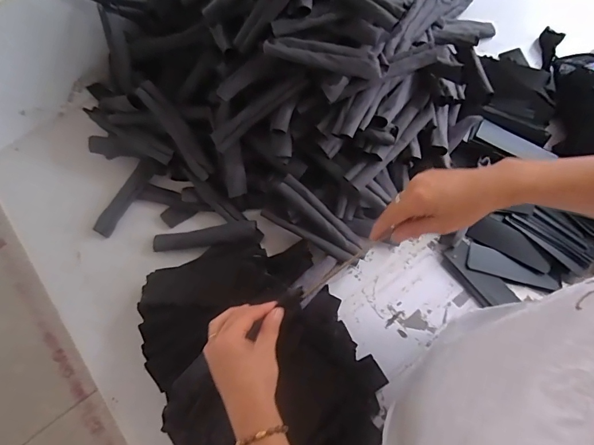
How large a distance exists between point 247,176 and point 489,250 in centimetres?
44.7

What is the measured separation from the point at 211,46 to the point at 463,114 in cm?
47.6

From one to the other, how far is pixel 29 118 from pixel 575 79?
1.11m

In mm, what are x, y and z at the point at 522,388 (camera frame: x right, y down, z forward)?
(140, 103, 244)

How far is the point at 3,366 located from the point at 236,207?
1.20 metres

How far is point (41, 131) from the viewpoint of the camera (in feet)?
2.66

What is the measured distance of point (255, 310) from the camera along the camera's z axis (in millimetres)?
457

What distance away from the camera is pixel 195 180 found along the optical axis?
70.2cm

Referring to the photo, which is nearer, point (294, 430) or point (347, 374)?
point (294, 430)

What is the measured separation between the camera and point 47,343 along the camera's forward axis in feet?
4.46

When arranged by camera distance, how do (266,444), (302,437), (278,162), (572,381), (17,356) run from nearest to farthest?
(572,381) → (266,444) → (302,437) → (278,162) → (17,356)

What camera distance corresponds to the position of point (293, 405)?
510 mm

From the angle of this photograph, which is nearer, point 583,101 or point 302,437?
point 302,437

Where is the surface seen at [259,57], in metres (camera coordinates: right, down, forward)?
(-0.056, -0.247, 0.585)

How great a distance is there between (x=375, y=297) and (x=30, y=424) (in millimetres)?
1299

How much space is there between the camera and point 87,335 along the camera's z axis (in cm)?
64.0

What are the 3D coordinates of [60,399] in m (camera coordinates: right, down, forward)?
(-0.790, 0.593, 1.307)

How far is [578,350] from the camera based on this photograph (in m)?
0.23

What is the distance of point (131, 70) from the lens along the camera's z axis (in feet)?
2.28

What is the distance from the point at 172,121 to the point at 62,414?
3.798ft

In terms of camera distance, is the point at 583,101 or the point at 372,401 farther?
the point at 583,101

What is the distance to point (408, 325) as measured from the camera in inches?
25.88

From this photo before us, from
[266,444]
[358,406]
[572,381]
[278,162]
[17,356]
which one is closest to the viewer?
[572,381]
